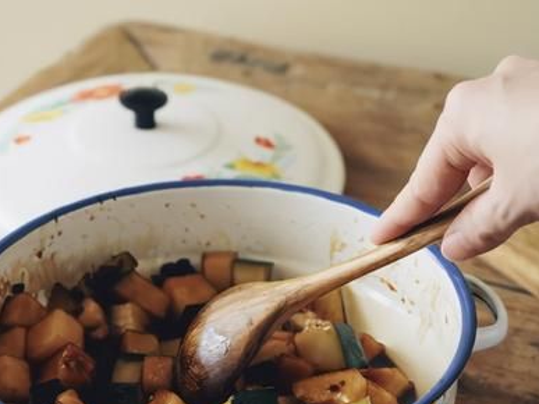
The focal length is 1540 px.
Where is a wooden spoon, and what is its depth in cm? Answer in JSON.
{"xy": [275, 304], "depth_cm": 69.7}
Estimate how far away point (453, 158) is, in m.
0.659
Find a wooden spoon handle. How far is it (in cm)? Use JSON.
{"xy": [386, 250], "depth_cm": 67.0}
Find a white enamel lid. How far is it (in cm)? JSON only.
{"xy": [128, 153], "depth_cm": 86.0}
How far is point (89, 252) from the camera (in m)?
0.769
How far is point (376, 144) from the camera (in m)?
0.970
